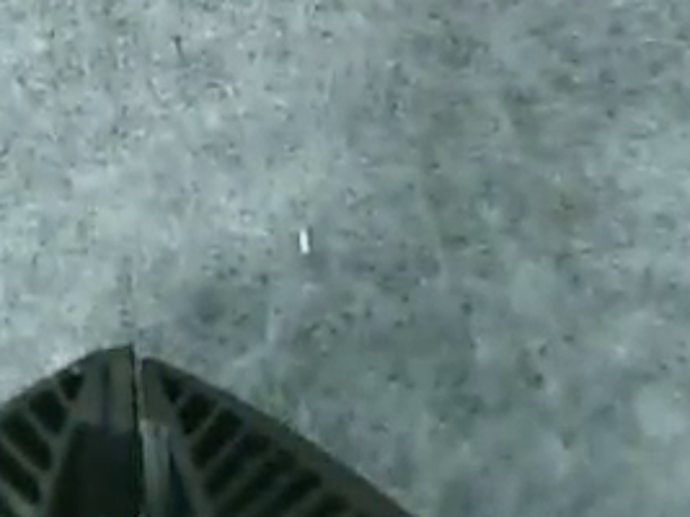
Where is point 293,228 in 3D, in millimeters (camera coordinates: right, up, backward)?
(-8, 4, -175)

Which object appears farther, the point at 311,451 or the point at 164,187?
the point at 164,187

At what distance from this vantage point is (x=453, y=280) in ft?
0.569

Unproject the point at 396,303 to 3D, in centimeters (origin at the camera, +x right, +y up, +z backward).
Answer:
(0.7, -0.6, -17.2)

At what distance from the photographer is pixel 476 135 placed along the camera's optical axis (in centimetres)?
18.1

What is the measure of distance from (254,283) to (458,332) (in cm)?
3.0

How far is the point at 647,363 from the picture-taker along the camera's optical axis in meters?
0.171

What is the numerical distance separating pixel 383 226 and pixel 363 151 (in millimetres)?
13

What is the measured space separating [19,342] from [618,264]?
0.289 feet

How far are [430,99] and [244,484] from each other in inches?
3.57

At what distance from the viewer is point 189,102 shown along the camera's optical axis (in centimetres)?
18.1

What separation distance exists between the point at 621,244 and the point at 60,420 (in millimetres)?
92

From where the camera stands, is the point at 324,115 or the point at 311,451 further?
the point at 324,115

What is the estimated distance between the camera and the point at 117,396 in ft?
0.398

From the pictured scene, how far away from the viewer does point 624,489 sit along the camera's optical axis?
16.5 cm

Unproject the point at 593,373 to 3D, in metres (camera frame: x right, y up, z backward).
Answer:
(0.034, -0.016, -0.170)

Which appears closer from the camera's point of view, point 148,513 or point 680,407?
point 148,513

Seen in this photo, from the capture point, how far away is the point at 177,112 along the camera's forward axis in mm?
180

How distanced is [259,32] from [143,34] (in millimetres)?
19

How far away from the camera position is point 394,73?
0.604 feet

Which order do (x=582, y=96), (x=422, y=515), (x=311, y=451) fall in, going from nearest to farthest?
(x=311, y=451), (x=422, y=515), (x=582, y=96)

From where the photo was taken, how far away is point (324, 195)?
0.177 meters

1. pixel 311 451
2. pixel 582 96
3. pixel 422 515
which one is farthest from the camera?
pixel 582 96
